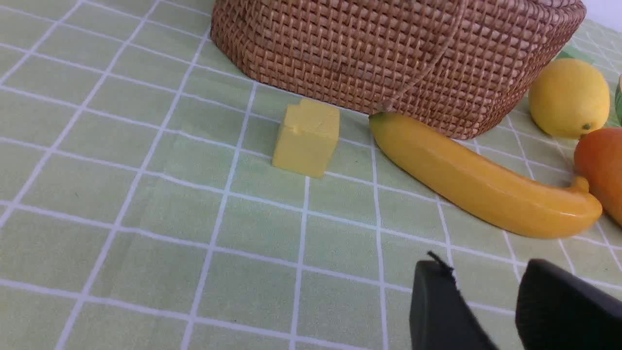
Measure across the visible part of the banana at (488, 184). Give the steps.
True span: about 15.5 cm
Edges: (378, 146), (595, 221)
Span in the image = sqrt((595 - 378)^2 + (221 - 146)^2) = 230 px
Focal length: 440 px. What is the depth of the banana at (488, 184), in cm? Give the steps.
Depth = focal length * true span / span in the image = 440 * 15.5 / 230 = 29.7 cm
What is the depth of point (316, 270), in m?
0.24
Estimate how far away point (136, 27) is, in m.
0.34
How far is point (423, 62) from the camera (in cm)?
31.3
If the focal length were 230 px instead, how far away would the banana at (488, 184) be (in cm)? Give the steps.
Depth = focal length * true span / span in the image = 230 * 15.5 / 230 = 15.5 cm
